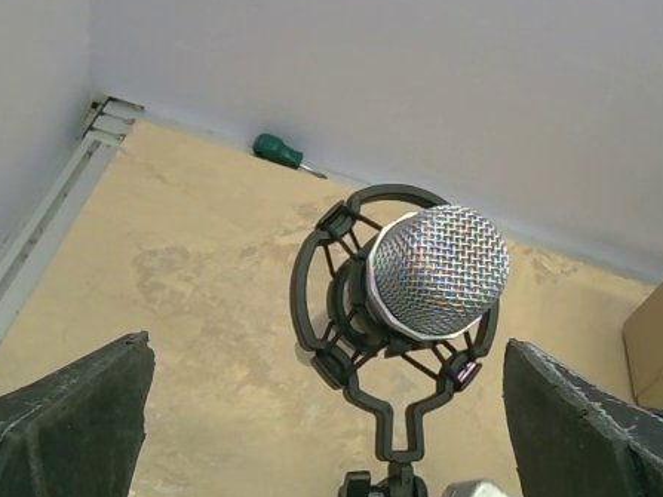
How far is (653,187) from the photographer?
742 mm

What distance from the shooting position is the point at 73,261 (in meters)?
0.606

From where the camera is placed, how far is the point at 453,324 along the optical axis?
0.737 ft

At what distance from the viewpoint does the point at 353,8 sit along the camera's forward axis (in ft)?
2.120

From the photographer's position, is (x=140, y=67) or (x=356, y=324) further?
(x=140, y=67)

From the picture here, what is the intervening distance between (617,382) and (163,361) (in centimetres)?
48.2

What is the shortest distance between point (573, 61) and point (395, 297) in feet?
1.718

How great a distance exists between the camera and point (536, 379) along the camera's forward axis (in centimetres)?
12.0

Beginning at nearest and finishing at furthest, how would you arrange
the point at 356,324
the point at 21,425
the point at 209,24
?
the point at 21,425
the point at 356,324
the point at 209,24

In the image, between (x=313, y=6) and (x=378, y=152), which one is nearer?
(x=313, y=6)

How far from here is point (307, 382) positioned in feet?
1.943

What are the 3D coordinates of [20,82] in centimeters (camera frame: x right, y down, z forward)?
(-28.0, -14.9, 58.4)

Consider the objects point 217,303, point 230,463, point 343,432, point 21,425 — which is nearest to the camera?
point 21,425

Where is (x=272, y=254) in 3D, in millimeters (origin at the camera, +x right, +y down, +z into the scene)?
(-61, 6, 677)

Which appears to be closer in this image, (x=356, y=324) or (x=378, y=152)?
(x=356, y=324)

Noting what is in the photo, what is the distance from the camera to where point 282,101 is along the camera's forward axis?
2.441 ft

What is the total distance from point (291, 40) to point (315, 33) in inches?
1.15

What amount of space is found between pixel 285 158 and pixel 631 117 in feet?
1.299

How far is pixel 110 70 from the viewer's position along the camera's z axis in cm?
75.2

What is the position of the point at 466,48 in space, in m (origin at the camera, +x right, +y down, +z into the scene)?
(0.141, -0.209, 0.657)

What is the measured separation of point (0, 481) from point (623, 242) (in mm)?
844

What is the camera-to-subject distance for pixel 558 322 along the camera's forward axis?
0.725 metres

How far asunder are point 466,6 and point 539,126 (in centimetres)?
16.7
